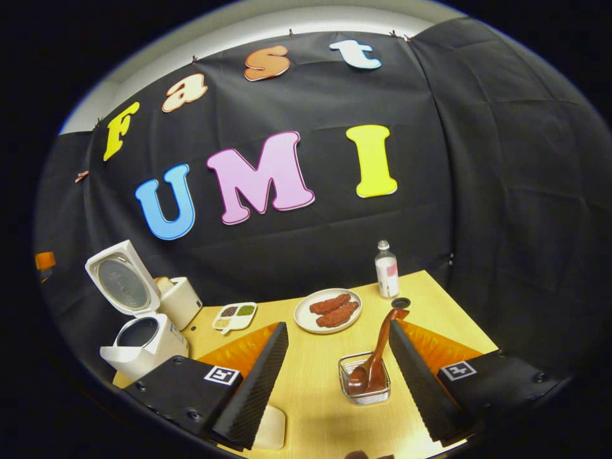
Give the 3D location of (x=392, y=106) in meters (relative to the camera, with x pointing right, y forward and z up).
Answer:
(0.317, 0.616, 0.558)

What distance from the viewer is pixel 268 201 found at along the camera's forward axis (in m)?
0.719

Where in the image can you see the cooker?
(146, 341)

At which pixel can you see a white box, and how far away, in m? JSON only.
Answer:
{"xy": [182, 299], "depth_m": 0.652}

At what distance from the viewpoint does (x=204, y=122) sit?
64.8 centimetres

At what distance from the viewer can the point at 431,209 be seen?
2.296 ft

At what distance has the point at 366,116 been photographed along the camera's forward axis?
2.077 ft

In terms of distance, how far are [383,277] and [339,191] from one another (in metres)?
0.368

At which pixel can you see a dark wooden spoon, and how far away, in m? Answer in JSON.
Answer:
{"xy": [376, 354], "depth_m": 0.248}

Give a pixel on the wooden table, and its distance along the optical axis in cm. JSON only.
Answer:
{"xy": [315, 363], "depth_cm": 36.3}

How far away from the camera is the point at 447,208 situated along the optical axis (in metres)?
0.697

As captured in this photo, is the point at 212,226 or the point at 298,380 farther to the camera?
the point at 212,226

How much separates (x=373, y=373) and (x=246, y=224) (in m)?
0.666

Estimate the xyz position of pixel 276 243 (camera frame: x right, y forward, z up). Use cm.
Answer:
(-11.1, 75.3, -6.0)

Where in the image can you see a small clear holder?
(365, 386)

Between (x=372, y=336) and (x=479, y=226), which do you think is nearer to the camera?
(x=372, y=336)

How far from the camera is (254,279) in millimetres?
794

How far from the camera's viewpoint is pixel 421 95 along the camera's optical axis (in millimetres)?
594

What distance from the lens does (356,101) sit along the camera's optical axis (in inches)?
24.45

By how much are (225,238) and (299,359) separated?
0.561 metres

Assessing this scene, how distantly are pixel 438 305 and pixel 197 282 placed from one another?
927 millimetres

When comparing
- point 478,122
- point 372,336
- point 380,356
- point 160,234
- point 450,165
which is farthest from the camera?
point 160,234

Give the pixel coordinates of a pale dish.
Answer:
(271,427)
